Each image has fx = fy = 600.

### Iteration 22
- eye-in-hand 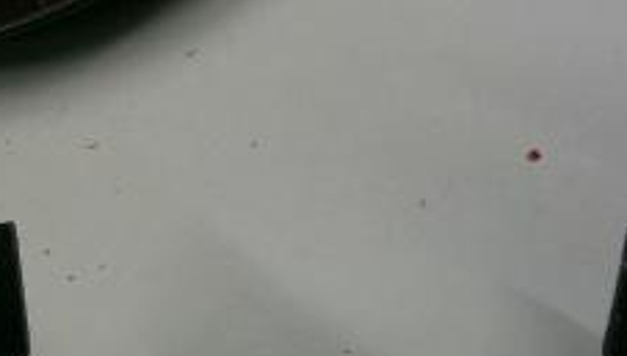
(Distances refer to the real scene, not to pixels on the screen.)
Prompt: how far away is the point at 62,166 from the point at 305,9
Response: 82 mm

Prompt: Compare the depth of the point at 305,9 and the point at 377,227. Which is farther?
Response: the point at 305,9

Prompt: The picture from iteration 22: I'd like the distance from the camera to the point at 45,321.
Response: 128 mm

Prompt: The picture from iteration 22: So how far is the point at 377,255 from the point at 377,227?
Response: 7 mm


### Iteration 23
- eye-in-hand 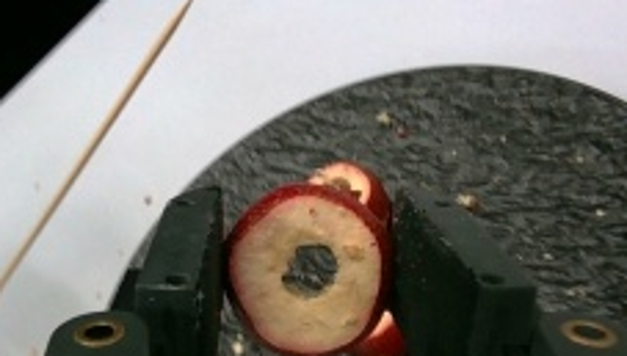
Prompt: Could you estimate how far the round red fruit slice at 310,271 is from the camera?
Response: 219 mm

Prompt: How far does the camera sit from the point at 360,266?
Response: 85 mm


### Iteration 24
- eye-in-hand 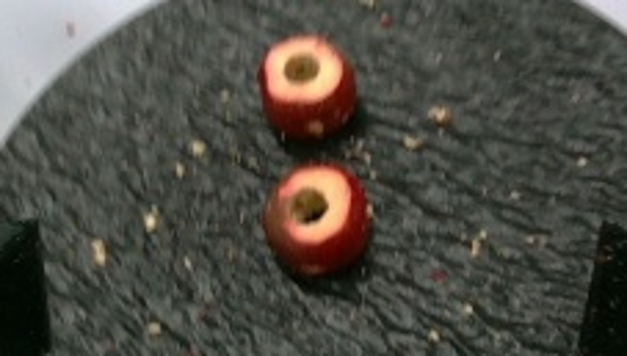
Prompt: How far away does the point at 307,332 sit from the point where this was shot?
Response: 157 mm


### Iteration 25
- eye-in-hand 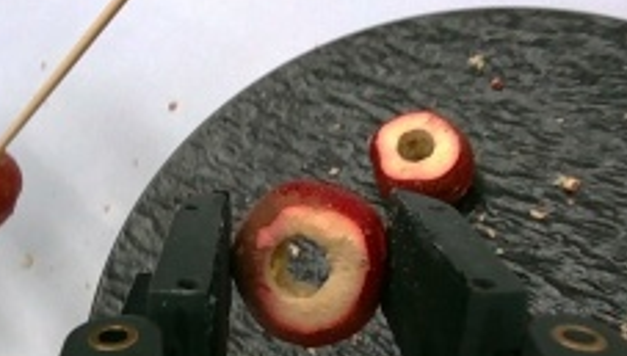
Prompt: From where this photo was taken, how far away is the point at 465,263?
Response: 76 mm

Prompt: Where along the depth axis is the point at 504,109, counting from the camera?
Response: 196 mm

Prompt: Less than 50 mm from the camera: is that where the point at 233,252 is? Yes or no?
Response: no

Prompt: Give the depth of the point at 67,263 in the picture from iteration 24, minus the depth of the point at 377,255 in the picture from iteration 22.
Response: 49 mm


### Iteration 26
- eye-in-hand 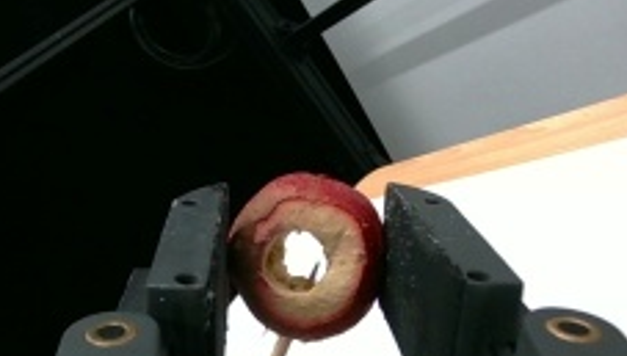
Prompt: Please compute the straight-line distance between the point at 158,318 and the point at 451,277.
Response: 36 mm

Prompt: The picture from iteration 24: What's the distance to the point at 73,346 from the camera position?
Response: 161 mm

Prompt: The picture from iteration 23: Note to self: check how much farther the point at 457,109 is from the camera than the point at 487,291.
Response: 158 mm

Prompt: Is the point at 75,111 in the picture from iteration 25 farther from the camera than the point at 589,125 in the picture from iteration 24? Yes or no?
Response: yes

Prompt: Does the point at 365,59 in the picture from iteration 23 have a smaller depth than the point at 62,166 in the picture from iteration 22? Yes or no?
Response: no

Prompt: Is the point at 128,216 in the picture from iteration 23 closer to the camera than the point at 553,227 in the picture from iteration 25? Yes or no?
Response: no

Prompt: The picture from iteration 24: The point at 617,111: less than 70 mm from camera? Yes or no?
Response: no

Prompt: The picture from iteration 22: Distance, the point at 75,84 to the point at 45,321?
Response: 76 mm

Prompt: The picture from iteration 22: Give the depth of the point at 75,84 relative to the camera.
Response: 173 mm

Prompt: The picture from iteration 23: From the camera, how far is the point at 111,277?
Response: 281 mm

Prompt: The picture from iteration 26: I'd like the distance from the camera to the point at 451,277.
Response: 74 mm

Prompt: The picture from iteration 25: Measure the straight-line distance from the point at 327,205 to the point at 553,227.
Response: 109 mm

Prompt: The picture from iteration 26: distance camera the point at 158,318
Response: 71 mm

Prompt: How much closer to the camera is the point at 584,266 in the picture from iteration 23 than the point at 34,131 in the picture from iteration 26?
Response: 1015 mm

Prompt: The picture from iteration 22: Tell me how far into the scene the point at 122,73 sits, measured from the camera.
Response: 172 mm

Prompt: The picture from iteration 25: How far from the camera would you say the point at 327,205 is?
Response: 85 mm

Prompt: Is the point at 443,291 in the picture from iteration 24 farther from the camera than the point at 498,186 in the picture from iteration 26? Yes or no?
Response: no

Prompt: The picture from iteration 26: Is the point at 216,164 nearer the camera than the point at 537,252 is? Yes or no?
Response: no

